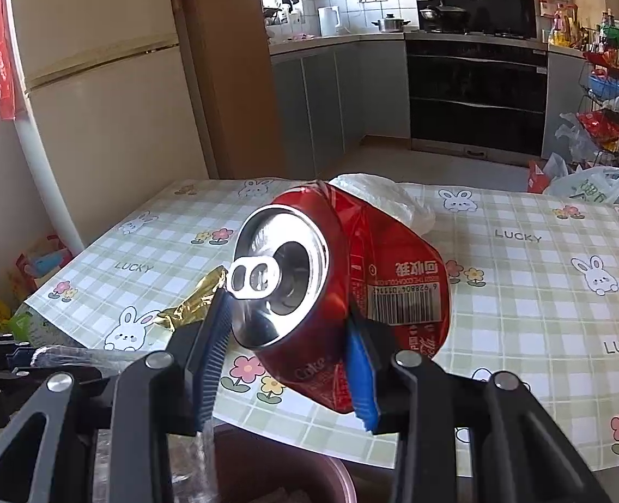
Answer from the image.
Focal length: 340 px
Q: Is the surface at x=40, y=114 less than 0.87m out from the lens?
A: yes
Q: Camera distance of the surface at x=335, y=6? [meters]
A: That's 2.22m.
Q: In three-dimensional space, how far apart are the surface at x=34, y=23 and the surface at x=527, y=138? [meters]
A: 2.34m
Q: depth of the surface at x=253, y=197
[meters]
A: Around 0.74m.
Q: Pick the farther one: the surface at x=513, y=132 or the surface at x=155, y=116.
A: The surface at x=513, y=132, it's more distant.
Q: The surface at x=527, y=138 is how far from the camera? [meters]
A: Approximately 1.67m.
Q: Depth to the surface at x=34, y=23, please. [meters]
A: The surface at x=34, y=23 sits about 0.42m away.
